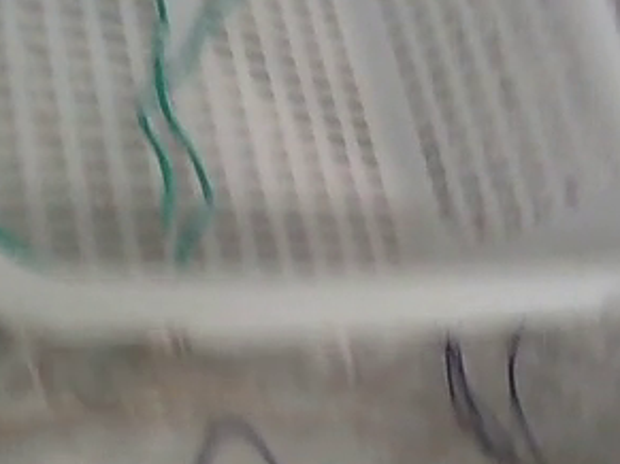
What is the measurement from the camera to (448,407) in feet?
1.15

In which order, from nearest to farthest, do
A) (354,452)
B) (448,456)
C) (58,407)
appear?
1. (58,407)
2. (354,452)
3. (448,456)

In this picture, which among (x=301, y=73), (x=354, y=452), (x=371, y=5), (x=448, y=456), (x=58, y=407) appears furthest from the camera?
(x=371, y=5)

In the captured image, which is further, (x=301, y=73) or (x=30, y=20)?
(x=301, y=73)

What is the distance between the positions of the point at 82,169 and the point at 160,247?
0.129ft

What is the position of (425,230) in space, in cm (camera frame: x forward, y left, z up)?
(36.9, -5.0, 0.0)

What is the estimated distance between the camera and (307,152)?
0.36 meters

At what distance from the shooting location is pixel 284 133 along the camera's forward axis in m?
0.36

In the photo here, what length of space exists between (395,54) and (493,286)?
18.6 centimetres

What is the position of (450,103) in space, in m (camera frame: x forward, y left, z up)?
(0.371, -0.061, 0.055)

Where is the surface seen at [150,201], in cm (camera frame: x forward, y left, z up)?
(30.9, 5.9, 1.1)

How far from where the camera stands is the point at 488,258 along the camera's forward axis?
34.8 centimetres

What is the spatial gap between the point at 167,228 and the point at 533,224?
0.14 m

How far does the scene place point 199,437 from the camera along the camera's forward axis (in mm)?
286

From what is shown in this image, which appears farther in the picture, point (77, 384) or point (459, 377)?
point (459, 377)

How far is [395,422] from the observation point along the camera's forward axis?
332mm

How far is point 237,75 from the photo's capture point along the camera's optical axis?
357mm

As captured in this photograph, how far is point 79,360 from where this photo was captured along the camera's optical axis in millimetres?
276

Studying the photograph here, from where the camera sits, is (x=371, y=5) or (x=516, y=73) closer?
(x=516, y=73)

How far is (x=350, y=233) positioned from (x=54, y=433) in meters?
0.15

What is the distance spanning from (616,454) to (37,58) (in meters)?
0.31

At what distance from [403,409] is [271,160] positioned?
115 millimetres

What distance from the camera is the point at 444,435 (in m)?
0.34
